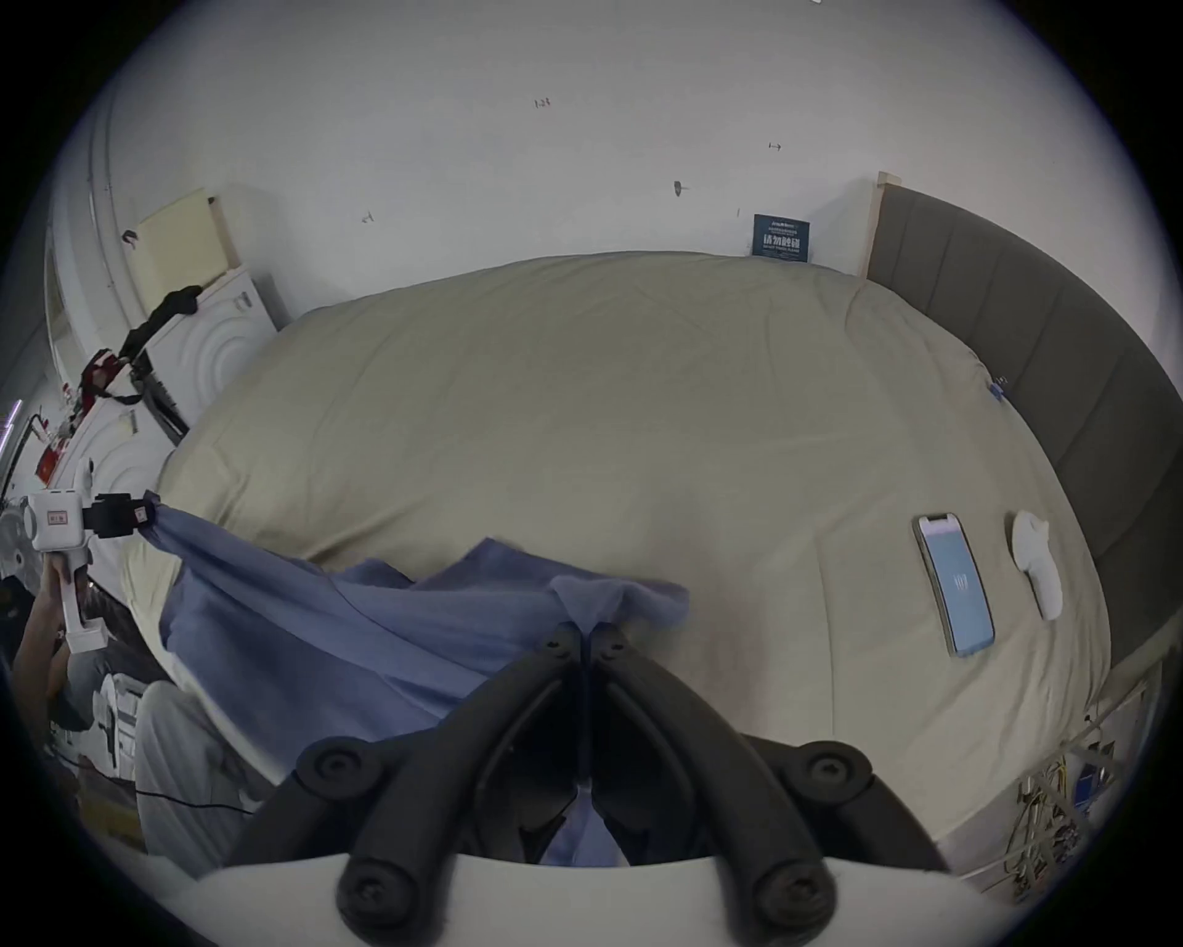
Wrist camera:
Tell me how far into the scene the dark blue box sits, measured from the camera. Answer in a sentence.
The camera is 76.6 cm from the dark blue box.

